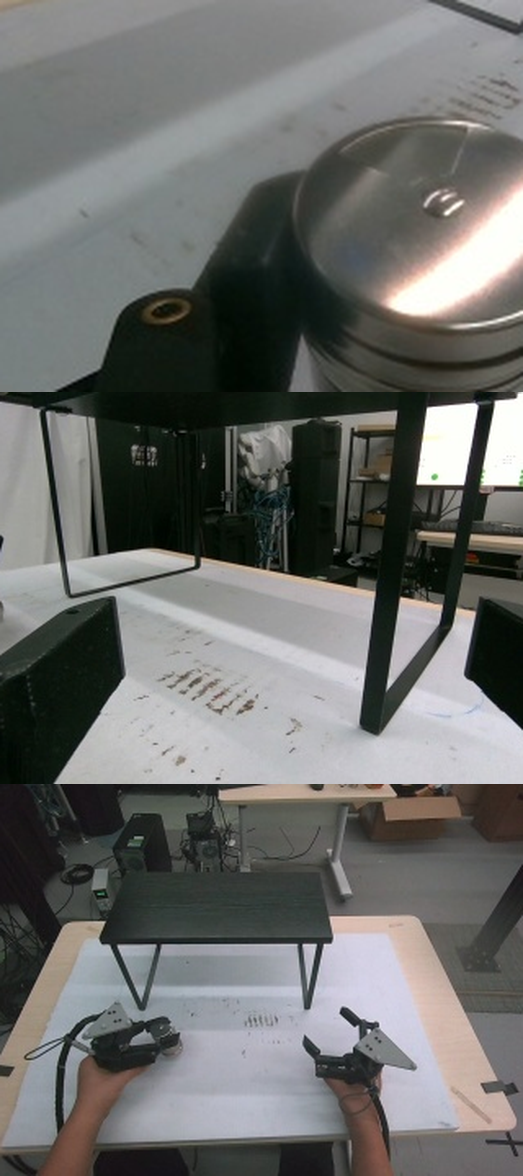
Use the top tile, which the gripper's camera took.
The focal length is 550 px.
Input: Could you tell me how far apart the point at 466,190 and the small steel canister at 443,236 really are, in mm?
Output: 8
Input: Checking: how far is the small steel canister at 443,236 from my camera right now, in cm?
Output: 6.0
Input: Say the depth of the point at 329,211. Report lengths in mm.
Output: 66
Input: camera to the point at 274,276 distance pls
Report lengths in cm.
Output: 7.2
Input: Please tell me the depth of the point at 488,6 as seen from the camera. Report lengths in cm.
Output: 35.8
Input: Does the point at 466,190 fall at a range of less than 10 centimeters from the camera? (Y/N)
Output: Y
